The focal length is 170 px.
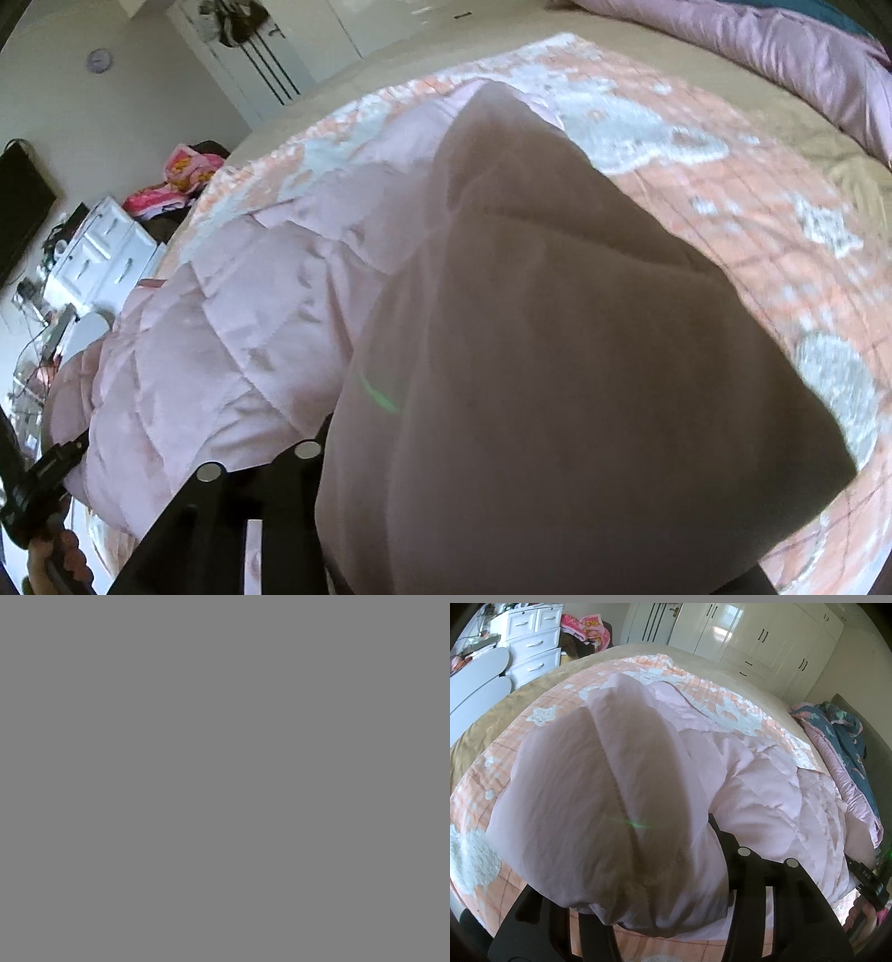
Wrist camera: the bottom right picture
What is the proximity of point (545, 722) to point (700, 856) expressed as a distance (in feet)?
1.037

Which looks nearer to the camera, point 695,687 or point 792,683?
point 695,687

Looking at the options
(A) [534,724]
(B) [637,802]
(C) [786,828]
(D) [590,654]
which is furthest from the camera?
(D) [590,654]

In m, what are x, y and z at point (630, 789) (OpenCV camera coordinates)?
(-0.018, 0.005, 0.076)

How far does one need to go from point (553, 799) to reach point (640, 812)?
0.135ft

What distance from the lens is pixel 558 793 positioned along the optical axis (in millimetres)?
66

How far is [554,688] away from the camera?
300mm

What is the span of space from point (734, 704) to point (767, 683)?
7.539 feet

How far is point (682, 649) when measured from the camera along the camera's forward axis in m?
1.968

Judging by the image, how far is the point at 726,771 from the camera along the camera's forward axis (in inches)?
5.73

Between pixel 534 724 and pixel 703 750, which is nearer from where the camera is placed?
pixel 703 750

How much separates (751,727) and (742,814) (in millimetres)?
473

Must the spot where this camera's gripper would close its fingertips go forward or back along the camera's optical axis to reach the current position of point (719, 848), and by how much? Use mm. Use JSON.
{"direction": "back", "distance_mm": 60}

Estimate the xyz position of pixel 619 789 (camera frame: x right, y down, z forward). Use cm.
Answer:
(-2.3, 0.5, 7.5)

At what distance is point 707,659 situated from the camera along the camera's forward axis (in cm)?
123.0

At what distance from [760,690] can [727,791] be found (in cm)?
146.1

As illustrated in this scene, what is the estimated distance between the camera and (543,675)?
13.83 inches

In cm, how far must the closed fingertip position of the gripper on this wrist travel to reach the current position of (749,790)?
7.2

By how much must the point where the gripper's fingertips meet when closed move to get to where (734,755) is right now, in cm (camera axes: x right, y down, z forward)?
(6.4, -5.8, 3.2)

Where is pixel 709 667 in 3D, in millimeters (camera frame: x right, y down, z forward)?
(261, -752, 956)

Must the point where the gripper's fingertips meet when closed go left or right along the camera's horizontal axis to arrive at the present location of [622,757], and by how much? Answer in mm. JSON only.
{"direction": "left", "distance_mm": 24}

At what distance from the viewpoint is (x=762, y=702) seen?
85.6 cm

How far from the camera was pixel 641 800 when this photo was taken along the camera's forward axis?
0.243ft

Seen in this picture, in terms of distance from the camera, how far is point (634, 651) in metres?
0.726

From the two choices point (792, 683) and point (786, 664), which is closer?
point (786, 664)

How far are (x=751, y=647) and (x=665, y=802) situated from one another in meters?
2.763

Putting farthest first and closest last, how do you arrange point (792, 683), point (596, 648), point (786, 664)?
1. point (792, 683)
2. point (786, 664)
3. point (596, 648)
